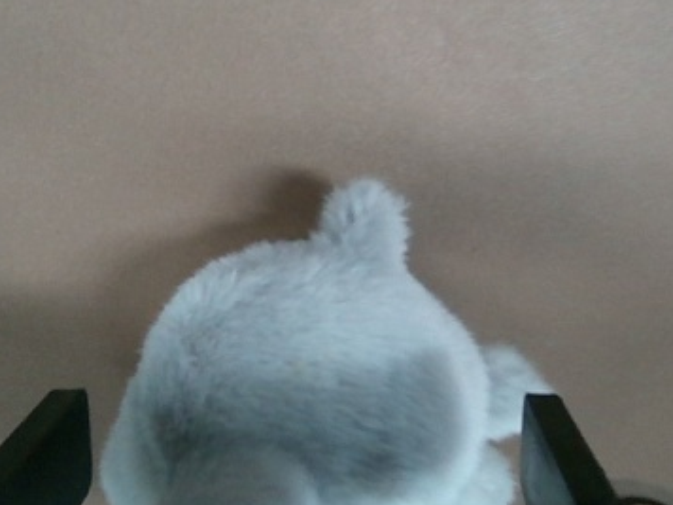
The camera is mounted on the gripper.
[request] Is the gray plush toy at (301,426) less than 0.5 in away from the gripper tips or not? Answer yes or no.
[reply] no
